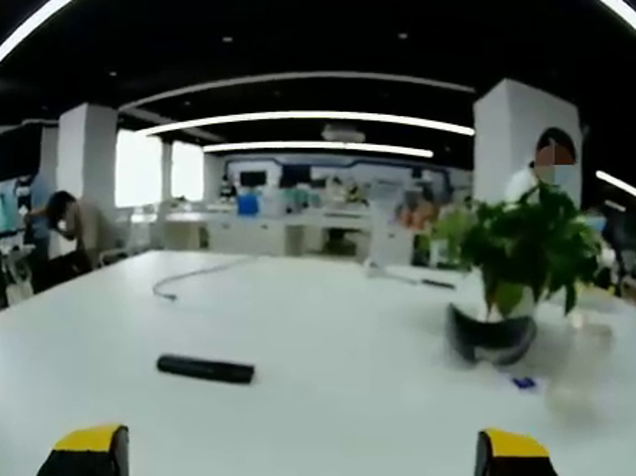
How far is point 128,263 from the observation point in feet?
3.42

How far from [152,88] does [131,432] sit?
4.23m

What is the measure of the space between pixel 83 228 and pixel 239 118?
3.63 m

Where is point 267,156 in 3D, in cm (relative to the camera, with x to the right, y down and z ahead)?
(-87.2, -146.6, 525.6)

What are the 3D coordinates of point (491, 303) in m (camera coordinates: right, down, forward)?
(0.331, 0.111, 0.500)

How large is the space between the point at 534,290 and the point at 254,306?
58.1 centimetres

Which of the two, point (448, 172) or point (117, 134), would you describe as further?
point (448, 172)

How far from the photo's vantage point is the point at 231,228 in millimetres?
2828

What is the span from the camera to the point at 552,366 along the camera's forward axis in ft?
1.33

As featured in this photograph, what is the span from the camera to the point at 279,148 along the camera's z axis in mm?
5250

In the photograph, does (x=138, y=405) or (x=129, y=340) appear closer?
(x=138, y=405)

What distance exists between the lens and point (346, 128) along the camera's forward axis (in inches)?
205.00

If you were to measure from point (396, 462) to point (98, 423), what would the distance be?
34.7cm

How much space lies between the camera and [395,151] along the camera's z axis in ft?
16.91

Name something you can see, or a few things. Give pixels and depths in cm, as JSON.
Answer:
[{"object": "potted plant", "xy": [513, 267], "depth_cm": 45.2}, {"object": "white worktop", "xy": [340, 432], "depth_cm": 28.8}, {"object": "remote control", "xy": [206, 370], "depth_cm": 37.5}]

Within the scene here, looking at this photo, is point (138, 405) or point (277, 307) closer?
point (138, 405)

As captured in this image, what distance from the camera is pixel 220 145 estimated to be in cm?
511.6

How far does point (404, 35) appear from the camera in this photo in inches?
92.59
